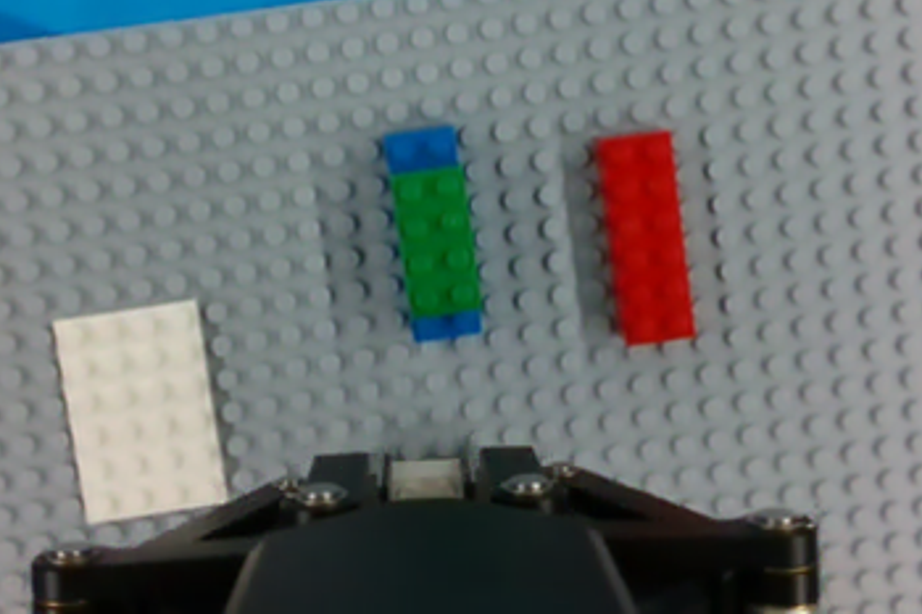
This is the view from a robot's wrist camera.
Name the side of the green brick at 430,193 where the small red Lego block at 633,156 isn't, right or left.
Left.
If someone meant to list the green brick at 430,193 and the small red Lego block at 633,156 from right to left but mistakenly went left to right, which would they name first, the small red Lego block at 633,156 or the green brick at 430,193?
The green brick.
